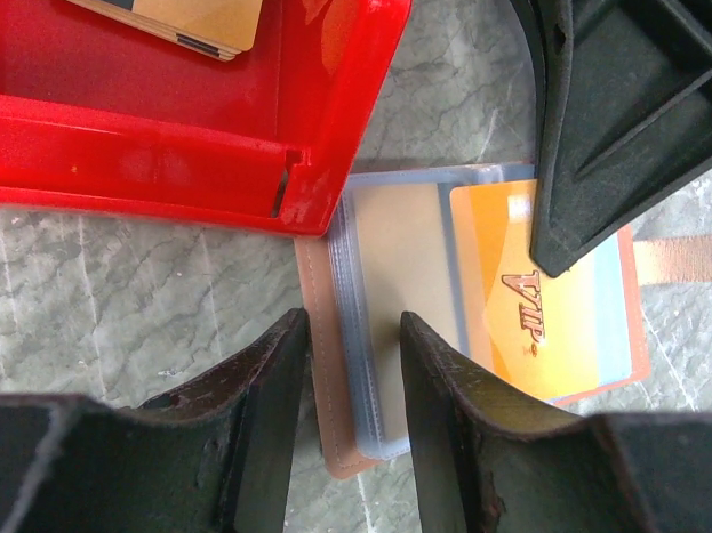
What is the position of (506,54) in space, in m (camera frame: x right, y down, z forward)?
(0.066, -0.092, 0.193)

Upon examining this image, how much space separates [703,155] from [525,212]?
0.056 metres

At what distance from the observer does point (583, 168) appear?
0.501 feet

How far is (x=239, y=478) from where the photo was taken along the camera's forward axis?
7.6 centimetres

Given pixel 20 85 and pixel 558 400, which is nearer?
pixel 20 85

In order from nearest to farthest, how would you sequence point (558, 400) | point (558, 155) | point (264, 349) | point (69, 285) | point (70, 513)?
point (70, 513) < point (264, 349) < point (69, 285) < point (558, 155) < point (558, 400)

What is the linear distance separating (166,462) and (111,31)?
0.138 m

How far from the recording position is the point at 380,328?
15.3 centimetres

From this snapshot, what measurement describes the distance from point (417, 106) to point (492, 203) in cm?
4.8

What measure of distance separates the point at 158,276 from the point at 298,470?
0.080 meters

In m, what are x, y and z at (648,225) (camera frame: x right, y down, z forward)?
(0.146, -0.021, 0.221)

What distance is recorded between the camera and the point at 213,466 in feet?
0.214

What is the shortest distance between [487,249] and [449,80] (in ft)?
0.236

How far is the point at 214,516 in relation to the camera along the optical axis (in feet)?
0.222

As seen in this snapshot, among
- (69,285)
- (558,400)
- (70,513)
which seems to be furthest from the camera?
(558,400)

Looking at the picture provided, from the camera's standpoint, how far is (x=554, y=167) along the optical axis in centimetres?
15.5

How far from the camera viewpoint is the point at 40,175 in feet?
0.319

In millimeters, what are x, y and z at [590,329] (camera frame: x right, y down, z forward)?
(94, 25, 178)

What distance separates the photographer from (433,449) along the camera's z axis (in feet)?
0.310

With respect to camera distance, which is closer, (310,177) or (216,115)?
(310,177)

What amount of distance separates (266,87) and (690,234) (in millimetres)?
226

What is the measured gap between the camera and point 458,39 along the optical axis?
184 mm
